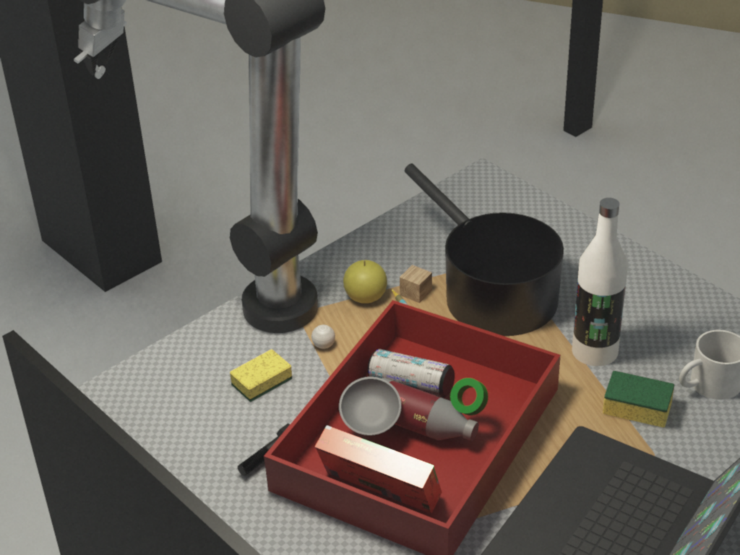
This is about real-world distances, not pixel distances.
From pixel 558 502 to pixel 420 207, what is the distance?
0.782 meters

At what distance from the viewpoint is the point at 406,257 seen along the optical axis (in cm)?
245.9

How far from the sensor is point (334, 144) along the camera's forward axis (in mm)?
4388

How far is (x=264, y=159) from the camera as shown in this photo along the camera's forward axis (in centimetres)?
209.8

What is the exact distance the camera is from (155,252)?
388.8cm

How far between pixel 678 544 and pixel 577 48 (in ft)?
8.386

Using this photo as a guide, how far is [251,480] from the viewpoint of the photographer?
2044 millimetres

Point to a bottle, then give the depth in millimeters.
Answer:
(431, 415), 2057 millimeters

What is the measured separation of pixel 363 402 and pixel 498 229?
468 mm

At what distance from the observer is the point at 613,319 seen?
2.161 metres

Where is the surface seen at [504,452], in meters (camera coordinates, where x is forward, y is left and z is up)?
(2.005, -0.200, -0.259)

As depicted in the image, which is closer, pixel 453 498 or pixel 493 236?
pixel 453 498

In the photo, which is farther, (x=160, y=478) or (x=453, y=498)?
(x=453, y=498)

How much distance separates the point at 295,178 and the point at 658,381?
0.657m

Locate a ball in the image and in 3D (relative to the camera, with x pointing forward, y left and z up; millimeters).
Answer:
[323, 337], at (2245, 77, -99)

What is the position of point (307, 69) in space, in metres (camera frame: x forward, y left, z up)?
(4.769, 0.220, 0.732)

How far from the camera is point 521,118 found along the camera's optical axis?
448.0 cm

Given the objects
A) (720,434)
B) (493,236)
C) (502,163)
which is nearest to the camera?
(720,434)

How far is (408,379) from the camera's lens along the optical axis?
7.013ft
